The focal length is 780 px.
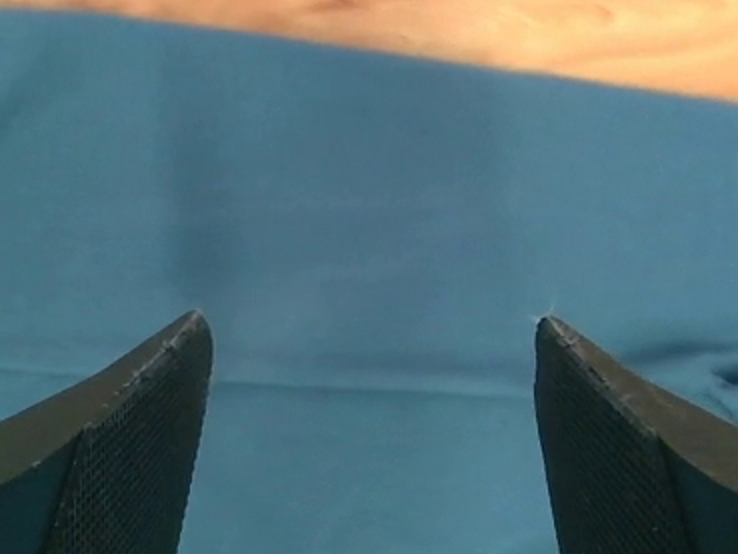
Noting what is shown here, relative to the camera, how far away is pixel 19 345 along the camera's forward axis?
10.61 inches

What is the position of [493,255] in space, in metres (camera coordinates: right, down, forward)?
(0.048, -0.009, 0.305)

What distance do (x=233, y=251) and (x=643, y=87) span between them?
0.593 ft

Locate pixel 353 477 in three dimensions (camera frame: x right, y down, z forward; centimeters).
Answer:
(-0.6, 7.4, 29.3)

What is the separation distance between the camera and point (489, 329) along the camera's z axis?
0.999ft

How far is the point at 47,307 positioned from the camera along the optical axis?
0.890 feet

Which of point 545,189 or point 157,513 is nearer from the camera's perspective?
point 157,513

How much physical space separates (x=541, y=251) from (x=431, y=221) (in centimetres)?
4.7

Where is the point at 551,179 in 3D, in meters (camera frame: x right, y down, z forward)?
(0.073, -0.039, 0.310)

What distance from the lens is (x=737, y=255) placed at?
0.33 meters

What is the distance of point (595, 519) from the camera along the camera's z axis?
110 mm

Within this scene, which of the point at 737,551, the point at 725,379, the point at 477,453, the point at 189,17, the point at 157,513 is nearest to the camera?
the point at 737,551

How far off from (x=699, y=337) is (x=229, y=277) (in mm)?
193

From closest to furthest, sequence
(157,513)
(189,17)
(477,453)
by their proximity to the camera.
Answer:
(157,513) → (189,17) → (477,453)

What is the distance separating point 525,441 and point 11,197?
21.0 centimetres

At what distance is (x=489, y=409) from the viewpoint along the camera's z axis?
30.4 centimetres

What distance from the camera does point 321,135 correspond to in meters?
0.29

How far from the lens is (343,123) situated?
292mm

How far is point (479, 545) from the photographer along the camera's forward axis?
0.30 m

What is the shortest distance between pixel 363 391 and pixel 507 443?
0.201 ft

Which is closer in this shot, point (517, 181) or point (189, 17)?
point (189, 17)

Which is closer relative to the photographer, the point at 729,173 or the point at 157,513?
the point at 157,513
